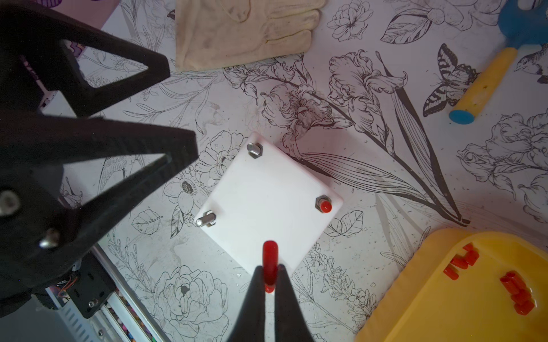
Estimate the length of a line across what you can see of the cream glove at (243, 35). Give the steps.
True span ~ 22.1 cm
Opposite edges: (176, 35), (311, 35)
Apparent span = 311 - 176 = 135 px
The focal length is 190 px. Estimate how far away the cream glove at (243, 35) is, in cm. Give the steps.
Distance = focal length * true span / apparent span = 190 * 22.1 / 135 = 31.1 cm
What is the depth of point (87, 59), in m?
0.36
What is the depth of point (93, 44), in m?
0.12
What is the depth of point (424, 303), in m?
0.25
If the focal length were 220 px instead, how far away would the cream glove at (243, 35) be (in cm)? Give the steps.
Distance = focal length * true span / apparent span = 220 * 22.1 / 135 = 36.0 cm
